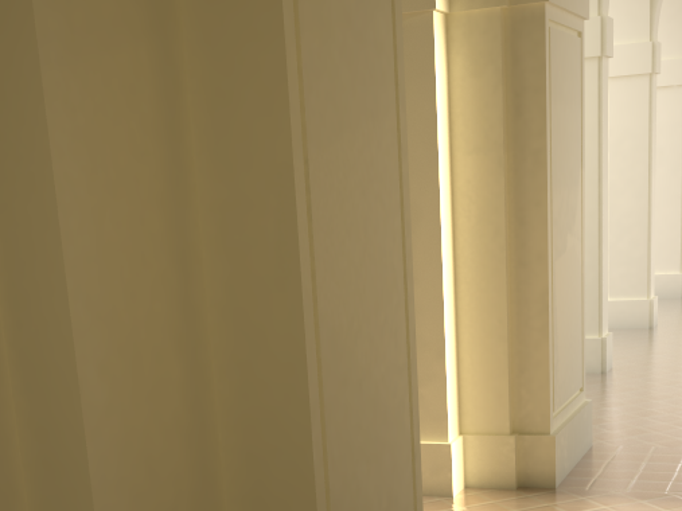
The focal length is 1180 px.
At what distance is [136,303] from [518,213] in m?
5.06

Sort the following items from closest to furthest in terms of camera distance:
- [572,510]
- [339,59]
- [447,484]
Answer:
[339,59], [572,510], [447,484]

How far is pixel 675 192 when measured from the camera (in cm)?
2123

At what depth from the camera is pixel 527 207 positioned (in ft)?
30.0

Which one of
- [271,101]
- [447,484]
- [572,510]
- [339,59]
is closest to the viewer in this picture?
[271,101]

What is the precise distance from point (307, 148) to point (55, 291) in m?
1.33

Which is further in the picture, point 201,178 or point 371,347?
point 371,347

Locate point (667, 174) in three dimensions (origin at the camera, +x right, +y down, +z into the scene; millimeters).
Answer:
(5644, -1342, 21270)

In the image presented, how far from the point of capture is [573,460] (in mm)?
9781

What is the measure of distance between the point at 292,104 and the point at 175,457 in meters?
1.50

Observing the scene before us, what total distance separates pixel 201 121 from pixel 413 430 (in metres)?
2.08

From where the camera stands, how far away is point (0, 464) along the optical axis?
4.23 meters

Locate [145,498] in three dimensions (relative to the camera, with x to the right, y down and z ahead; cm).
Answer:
(-77, 95, 457)

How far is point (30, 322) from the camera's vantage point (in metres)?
4.26

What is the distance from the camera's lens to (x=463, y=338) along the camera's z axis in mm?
9304

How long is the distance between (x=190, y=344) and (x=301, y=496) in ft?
2.66

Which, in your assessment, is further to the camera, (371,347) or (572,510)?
(572,510)

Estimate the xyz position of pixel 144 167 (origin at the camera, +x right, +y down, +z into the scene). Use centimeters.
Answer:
(-76, -33, 471)

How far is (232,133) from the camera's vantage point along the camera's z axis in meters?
5.00

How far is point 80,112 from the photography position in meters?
4.34

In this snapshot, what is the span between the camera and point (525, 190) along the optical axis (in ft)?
30.0

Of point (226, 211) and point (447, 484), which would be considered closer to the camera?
point (226, 211)

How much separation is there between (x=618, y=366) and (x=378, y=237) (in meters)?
9.50
